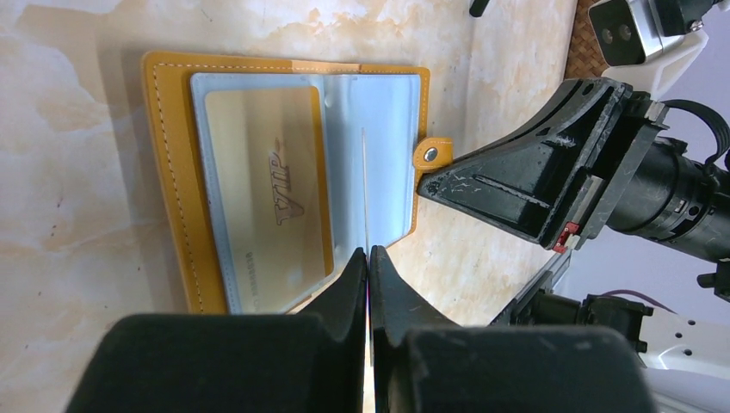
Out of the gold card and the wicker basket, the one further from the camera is the wicker basket.
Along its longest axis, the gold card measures 9.1 cm.
